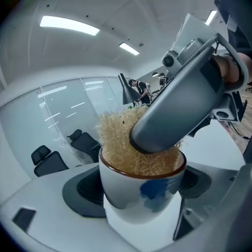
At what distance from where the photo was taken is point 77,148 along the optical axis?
1.193 metres

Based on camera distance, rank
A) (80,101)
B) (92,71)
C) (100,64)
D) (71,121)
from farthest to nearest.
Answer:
1. (100,64)
2. (92,71)
3. (80,101)
4. (71,121)

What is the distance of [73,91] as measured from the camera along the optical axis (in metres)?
1.713

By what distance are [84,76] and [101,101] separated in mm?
950

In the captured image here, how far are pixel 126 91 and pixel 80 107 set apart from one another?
5.956ft

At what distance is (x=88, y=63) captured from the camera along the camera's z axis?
210.8cm

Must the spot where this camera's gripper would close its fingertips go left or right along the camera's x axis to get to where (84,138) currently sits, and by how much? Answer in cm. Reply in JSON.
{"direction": "left", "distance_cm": 88.6}

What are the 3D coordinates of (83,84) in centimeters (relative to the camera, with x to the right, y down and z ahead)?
(-129.1, -120.1, 193.7)

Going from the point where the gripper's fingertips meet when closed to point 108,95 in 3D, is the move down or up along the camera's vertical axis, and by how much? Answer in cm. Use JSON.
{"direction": "up", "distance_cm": 113.9}

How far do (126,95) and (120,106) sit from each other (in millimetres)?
2559

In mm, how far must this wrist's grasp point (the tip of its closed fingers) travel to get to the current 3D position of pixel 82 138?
1636

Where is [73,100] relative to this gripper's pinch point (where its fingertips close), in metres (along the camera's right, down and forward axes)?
(-1.374, -0.678, 1.589)

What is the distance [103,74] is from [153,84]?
3.344m

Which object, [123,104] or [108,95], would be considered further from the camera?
[108,95]

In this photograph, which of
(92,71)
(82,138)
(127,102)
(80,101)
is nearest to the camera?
(127,102)

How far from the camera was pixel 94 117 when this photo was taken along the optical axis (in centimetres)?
205.7

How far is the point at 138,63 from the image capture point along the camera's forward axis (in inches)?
136.31

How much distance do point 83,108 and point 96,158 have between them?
4.326 feet

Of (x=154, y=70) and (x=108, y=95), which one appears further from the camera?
(x=154, y=70)

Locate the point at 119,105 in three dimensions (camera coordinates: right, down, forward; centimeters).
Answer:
(-25.6, -81.2, 292.6)

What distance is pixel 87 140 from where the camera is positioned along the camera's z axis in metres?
1.495

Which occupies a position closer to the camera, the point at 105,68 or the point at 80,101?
the point at 80,101

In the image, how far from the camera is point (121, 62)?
357.3 centimetres

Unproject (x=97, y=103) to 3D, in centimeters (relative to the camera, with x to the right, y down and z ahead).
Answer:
(-88.8, -67.4, 220.0)

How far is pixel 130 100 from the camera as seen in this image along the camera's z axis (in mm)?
455

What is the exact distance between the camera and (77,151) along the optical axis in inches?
62.02

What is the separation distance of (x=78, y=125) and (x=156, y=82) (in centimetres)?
495.1
